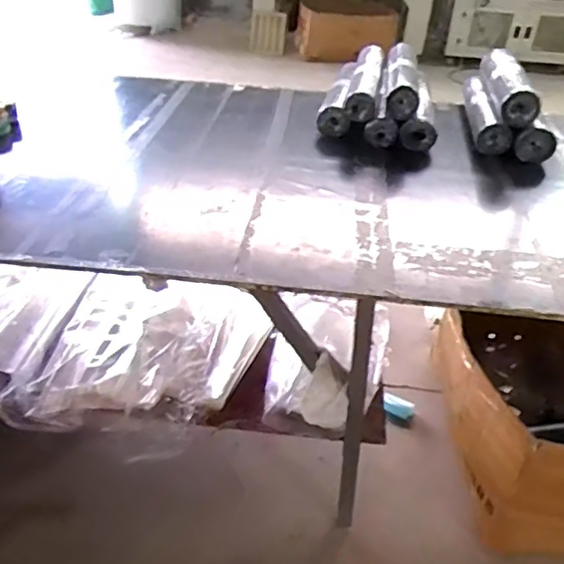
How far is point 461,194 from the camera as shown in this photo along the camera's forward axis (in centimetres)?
151.5

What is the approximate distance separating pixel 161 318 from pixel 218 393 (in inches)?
10.70

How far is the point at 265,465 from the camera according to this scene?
70.33 inches

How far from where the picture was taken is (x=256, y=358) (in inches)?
64.60

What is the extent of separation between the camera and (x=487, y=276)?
1145 millimetres

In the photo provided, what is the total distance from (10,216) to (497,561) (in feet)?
4.623

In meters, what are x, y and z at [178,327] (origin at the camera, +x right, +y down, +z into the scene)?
(-0.288, 0.127, 1.624)

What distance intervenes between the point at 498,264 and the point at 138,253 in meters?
0.718

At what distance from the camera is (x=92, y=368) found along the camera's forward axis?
1.475 metres

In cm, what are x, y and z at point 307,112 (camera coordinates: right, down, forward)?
(7.8, -52.5, 179.6)

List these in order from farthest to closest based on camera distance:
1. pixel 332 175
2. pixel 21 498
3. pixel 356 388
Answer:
pixel 21 498
pixel 332 175
pixel 356 388

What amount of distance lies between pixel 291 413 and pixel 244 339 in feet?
1.039

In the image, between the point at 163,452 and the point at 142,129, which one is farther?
the point at 142,129

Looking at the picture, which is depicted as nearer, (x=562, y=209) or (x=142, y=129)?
(x=562, y=209)

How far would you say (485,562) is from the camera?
1.448 m

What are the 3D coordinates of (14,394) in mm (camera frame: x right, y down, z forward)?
(-689, 289, 1497)

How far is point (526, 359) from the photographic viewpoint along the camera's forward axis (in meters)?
2.042

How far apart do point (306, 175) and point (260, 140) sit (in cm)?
23.1

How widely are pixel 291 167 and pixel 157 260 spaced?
0.540 m

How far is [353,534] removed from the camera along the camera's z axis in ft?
5.253

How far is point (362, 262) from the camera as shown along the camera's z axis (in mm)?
1157

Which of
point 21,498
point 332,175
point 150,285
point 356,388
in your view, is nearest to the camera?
point 150,285
